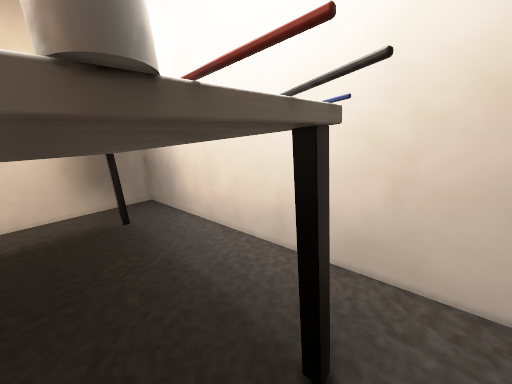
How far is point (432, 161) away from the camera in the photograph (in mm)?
739

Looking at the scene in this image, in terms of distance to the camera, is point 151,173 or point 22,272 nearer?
point 22,272

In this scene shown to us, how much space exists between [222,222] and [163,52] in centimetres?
165.1

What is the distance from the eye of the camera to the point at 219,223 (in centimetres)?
186.2

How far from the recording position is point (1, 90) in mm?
119

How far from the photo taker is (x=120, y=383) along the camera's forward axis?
2.054 ft

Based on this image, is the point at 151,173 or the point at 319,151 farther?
the point at 151,173

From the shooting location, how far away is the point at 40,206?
89.02 inches

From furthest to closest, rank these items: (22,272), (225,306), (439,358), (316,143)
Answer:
(22,272), (225,306), (439,358), (316,143)

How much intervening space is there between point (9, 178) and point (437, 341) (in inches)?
136.18

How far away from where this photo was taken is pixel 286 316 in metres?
0.813

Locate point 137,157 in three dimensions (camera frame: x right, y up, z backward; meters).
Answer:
(-1.665, 0.485, -2.886)

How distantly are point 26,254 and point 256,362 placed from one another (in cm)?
198.9

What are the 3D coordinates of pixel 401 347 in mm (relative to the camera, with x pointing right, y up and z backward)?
(467, -499, -659)

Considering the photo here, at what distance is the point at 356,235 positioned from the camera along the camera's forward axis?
995 mm

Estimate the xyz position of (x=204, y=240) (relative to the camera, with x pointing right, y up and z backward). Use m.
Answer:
(-0.388, -0.365, -1.548)

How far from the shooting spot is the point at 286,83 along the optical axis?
107.9 cm

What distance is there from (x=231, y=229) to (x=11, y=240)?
2.065 m

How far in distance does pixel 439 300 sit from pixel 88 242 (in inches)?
90.19

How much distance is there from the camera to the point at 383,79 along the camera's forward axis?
78.6 centimetres

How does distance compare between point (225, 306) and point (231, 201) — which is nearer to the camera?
point (225, 306)

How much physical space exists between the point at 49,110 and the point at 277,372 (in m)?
0.794

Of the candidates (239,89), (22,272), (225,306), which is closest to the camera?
(239,89)
